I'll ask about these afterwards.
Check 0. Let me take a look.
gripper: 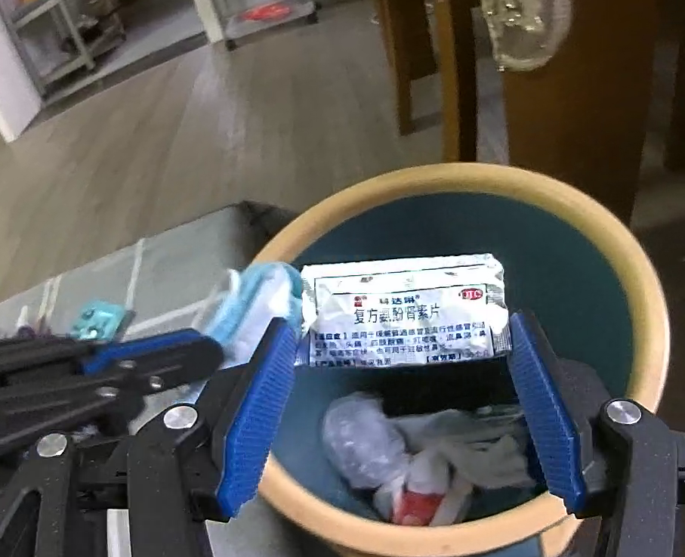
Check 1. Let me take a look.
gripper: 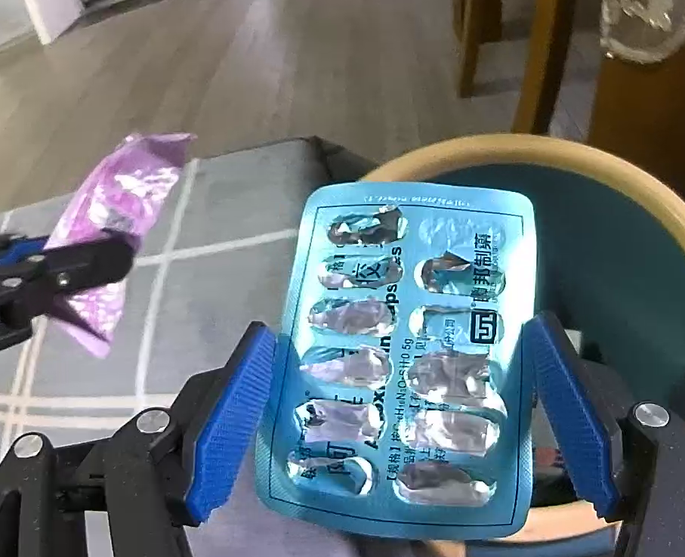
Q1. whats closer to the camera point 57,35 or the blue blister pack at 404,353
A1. The blue blister pack at 404,353.

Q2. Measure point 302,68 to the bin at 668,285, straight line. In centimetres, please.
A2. 88.1 centimeters.

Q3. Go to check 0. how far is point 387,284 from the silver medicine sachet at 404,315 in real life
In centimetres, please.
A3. 1.1 centimeters.

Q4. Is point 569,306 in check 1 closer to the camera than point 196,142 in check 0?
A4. Yes.

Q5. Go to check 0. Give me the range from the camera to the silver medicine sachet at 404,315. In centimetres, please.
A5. 11.9 centimeters.

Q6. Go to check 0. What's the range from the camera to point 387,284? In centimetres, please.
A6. 12.5 centimeters.

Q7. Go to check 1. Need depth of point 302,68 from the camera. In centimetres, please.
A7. 93.4 centimeters.

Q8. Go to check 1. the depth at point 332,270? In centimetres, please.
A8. 12.8 centimeters.

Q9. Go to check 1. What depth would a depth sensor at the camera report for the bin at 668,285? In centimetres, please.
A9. 24.8 centimeters.

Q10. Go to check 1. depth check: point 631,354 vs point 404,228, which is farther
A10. Point 631,354.

